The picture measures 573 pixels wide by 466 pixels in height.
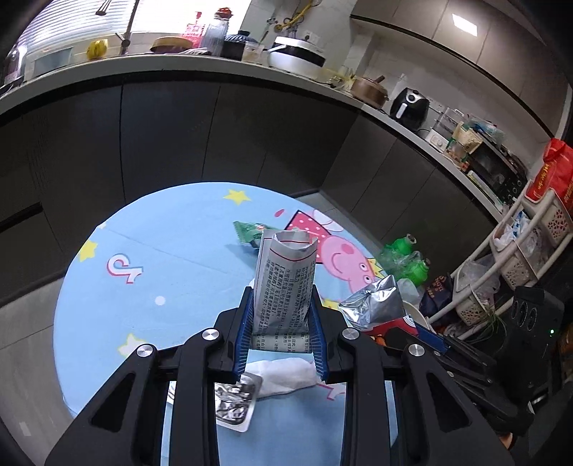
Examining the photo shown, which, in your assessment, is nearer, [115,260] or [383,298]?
[383,298]

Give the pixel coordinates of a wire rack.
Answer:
(519, 258)

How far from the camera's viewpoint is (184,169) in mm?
766

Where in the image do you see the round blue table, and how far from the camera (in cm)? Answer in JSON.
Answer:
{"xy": [172, 258], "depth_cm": 28.2}

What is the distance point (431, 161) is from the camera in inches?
40.28

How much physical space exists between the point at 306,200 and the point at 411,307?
117.1cm

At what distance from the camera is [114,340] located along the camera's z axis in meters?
0.178

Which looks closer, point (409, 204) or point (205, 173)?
point (205, 173)

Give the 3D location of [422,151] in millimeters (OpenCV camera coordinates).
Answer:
(843, -540, 1041)

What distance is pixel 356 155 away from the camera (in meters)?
1.373

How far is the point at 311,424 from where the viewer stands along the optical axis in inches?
7.36

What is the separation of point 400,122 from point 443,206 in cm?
63.8

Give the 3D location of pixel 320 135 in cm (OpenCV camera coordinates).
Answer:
(22.9, -62.3, 118.3)

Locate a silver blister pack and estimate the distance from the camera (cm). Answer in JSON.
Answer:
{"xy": [235, 398], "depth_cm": 17.6}

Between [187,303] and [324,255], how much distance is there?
245 millimetres

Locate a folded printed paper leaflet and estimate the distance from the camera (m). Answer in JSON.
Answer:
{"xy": [285, 280], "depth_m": 0.096}

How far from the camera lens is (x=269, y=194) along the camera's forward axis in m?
0.458

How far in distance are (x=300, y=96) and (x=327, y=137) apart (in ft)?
1.427

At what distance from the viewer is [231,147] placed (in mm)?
846

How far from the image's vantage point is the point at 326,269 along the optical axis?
0.367 meters

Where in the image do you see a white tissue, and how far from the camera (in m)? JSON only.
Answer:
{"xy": [283, 371], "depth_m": 0.211}
